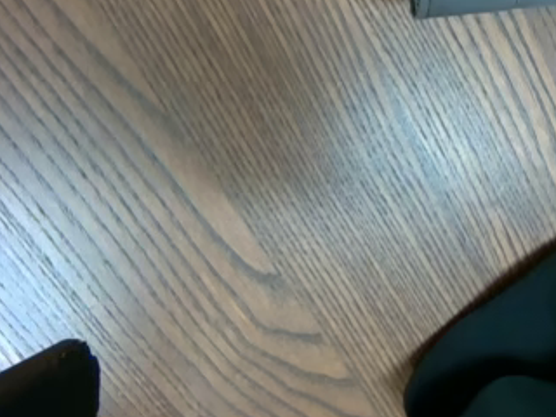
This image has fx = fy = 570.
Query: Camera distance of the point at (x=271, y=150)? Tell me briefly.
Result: The camera sees the point at (x=271, y=150) at a depth of 25.8 centimetres.
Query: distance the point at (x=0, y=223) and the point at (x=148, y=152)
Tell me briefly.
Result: Between the point at (x=0, y=223) and the point at (x=148, y=152), the distance is 7.0 centimetres.
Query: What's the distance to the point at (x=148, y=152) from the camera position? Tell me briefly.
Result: From where the picture was taken, the point at (x=148, y=152) is about 25.8 centimetres away.
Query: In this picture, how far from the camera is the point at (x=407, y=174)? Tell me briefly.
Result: The distance between the lens and the point at (x=407, y=174) is 26.2 centimetres.
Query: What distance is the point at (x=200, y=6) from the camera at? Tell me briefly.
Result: Looking through the camera, the point at (x=200, y=6) is about 24.1 centimetres away.
